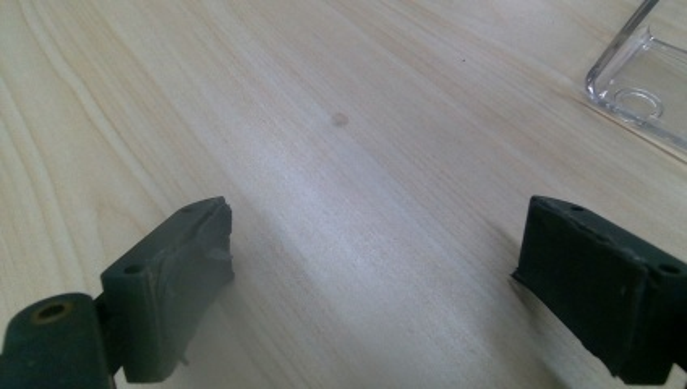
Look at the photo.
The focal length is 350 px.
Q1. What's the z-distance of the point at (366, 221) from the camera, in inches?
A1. The point at (366, 221) sits about 4.2 inches away.

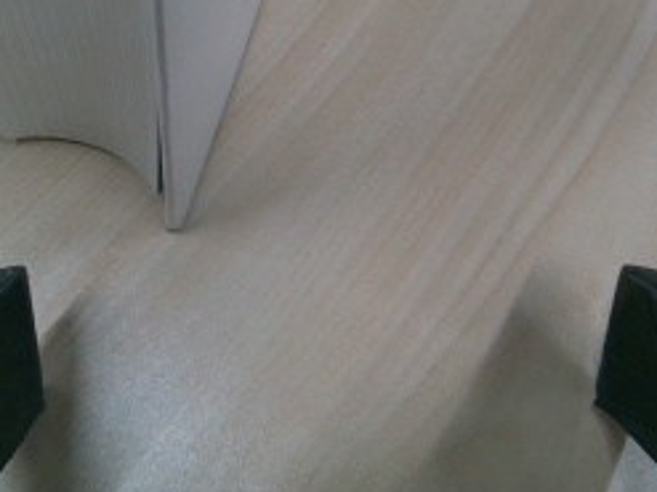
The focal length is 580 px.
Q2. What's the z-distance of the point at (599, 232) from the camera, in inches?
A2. The point at (599, 232) sits about 4.7 inches away.

